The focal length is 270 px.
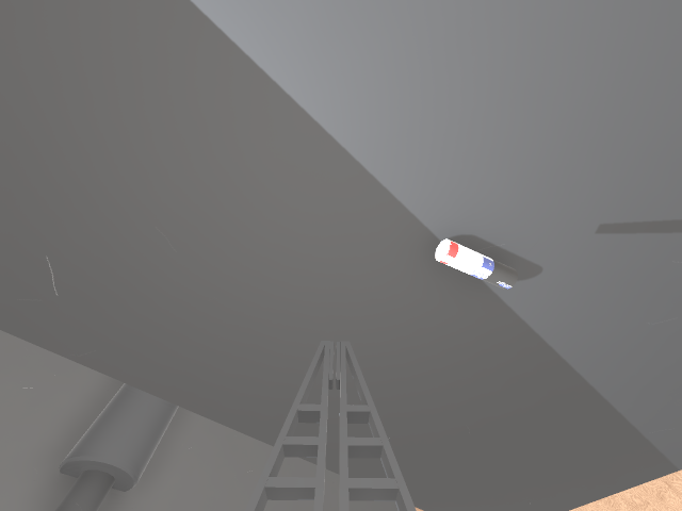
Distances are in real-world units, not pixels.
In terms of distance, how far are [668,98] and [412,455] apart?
1.408 ft

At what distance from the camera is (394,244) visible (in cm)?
21.2

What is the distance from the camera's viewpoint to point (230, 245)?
0.689 ft

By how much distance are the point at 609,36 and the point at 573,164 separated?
0.071 meters

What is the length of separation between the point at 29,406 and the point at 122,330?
0.254m

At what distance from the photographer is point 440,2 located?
0.145 metres

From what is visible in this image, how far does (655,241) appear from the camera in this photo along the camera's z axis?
215mm

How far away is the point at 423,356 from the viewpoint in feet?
0.891

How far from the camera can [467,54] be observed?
156 mm

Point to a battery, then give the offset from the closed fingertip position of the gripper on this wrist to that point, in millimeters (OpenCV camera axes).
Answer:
(475, 264), offset (104, -32, 89)

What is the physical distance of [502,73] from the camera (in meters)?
0.161

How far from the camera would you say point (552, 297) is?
0.787 feet

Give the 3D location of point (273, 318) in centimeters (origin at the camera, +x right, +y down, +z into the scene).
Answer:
(-6.2, 5.8, 24.5)

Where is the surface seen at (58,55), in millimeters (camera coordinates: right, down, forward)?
(-162, -115, 153)

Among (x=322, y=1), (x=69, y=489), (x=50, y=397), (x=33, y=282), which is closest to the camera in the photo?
(x=322, y=1)

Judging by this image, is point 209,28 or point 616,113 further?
point 616,113

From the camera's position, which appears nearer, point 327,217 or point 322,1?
point 322,1

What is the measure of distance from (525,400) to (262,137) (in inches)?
15.19
